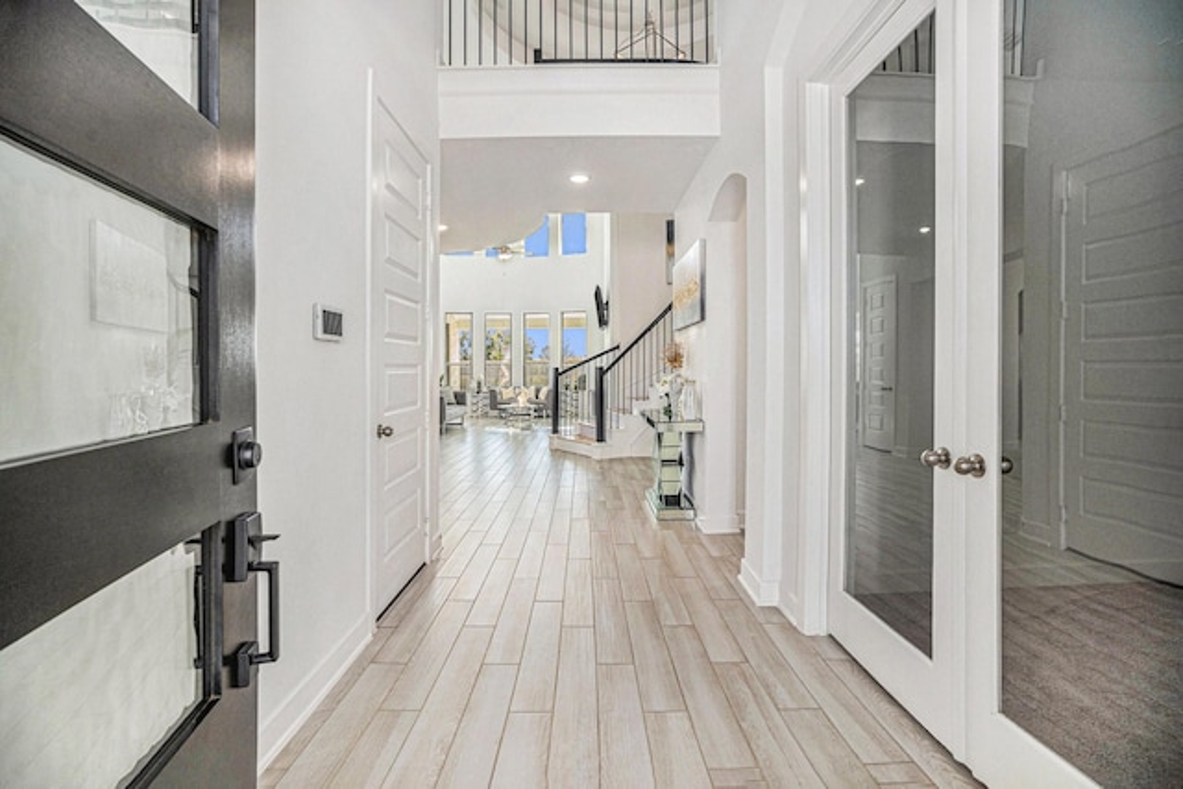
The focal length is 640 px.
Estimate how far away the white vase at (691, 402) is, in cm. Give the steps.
Opposite edges: (689, 379), (690, 420)
True size ≈ 31.5 cm
Apparent size = √((690 − 689)² + (420 − 379)²) = 41 px
Depth = focal length × true size / apparent size = 640 × 31.5 / 41 = 491.7 cm
